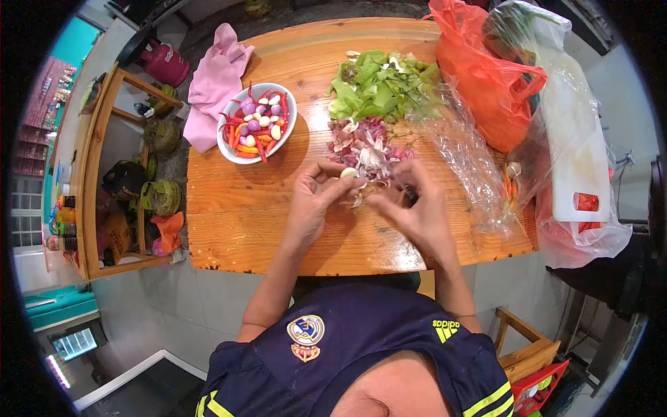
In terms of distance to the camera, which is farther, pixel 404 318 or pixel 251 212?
pixel 251 212

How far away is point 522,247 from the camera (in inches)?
12.89

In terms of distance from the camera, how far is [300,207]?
27.2cm

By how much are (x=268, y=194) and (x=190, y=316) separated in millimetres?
1534

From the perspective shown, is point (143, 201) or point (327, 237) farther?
point (143, 201)

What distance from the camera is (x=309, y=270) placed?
1.199 ft

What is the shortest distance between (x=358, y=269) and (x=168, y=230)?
1343 millimetres

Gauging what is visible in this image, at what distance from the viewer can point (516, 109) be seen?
232mm

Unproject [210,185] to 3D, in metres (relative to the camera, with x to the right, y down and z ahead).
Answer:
(-0.272, -0.052, 0.396)

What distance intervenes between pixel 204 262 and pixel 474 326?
542 mm

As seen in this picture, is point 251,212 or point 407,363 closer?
point 407,363

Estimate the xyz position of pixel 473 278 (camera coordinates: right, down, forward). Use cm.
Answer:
(79.2, 40.6, 102.3)

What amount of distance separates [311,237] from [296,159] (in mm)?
166

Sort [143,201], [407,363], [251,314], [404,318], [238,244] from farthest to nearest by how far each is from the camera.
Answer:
[143,201]
[238,244]
[251,314]
[404,318]
[407,363]

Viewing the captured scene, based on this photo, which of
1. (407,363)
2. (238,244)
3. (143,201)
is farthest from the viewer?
(143,201)

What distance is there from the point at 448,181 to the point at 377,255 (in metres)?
0.18

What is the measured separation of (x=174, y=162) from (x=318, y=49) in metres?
1.44

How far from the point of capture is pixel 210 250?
0.39 m

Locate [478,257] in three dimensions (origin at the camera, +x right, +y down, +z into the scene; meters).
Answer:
(0.266, 0.091, 0.335)

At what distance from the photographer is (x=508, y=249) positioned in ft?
1.07

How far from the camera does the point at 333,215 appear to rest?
363 millimetres

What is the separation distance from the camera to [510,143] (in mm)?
297

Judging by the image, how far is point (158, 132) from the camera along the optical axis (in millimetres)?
951
